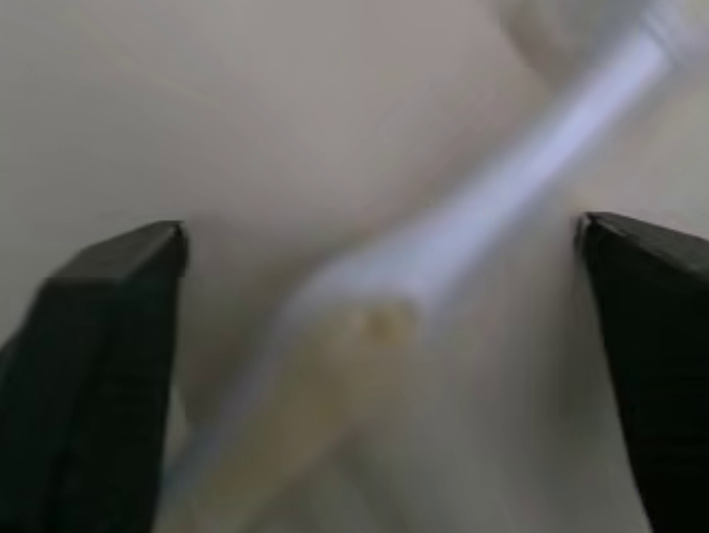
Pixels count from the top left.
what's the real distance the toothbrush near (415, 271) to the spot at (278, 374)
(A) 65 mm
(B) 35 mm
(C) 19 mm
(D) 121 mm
C
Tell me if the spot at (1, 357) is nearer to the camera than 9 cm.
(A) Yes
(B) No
A
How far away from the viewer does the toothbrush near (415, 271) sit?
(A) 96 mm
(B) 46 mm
A
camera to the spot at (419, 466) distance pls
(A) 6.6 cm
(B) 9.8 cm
B
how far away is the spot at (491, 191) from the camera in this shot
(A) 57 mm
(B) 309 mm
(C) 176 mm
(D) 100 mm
D
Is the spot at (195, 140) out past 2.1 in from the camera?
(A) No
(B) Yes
B
